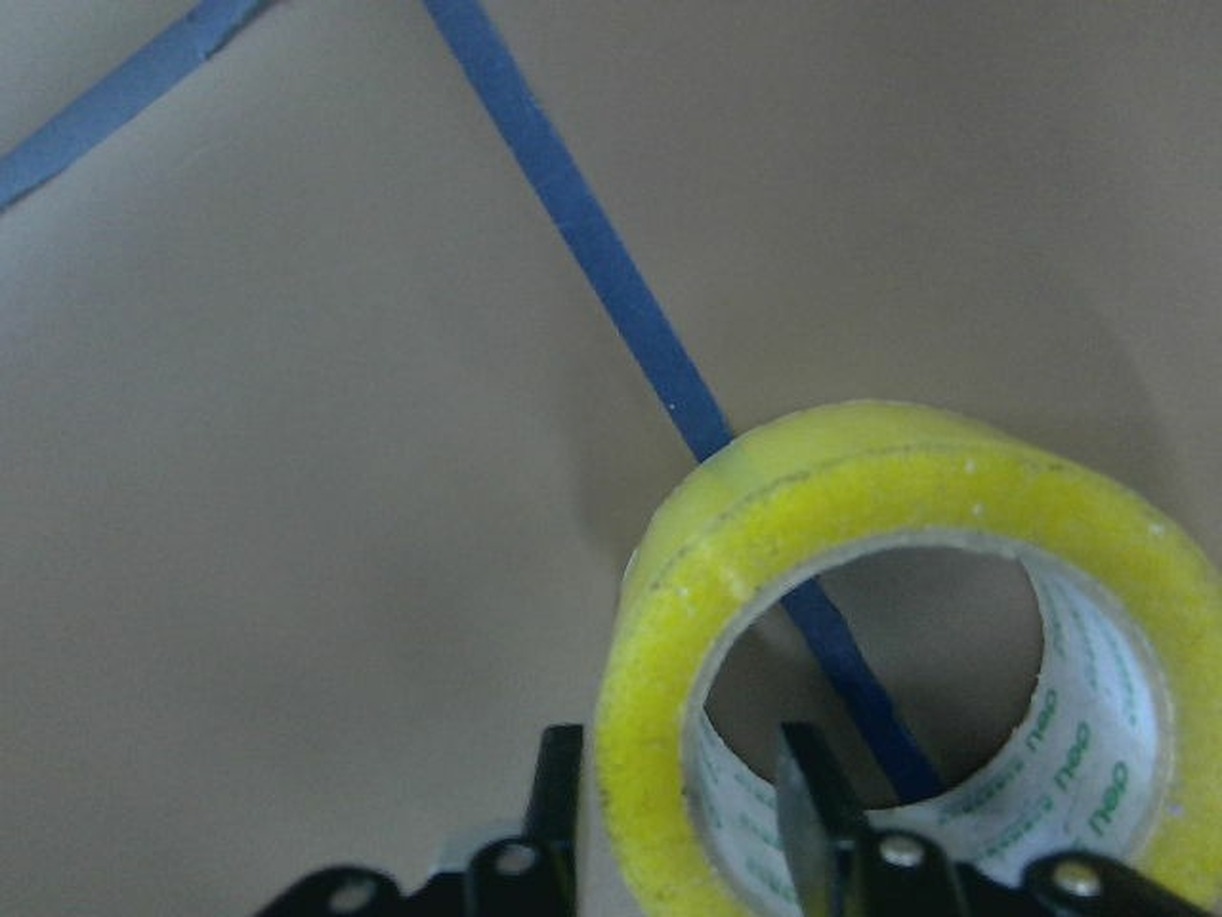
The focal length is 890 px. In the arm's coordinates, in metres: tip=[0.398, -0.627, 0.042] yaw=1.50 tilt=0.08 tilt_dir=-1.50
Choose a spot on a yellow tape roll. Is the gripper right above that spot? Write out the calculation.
Yellow tape roll: at (1110, 765)
Spot straight below the gripper: (681, 780)
Gap right in the image ≈ 0.078 m
Gap up in the image ≈ 0.000 m
Image right, in the arm's axes = (cos(yaw), sin(yaw)) = (cos(1.50), sin(1.50)) = (0.071, 0.997)
Image up, in the arm's axes = (-sin(yaw), cos(yaw)) = (-0.997, 0.071)
Move = gap right × image right + gap up × image up = 0.078 × (0.071, 0.997) + 0.000 × (-0.997, 0.071) = (0.006, 0.078) m
New position = tip + move = (0.398, -0.627) + (0.006, 0.078) = (0.404, -0.549) m
Length of the move = √(0.006² + 0.078²) = 0.078 m
Lined up (within 0.02 m)? 0.078 ≥ 0.02, so no
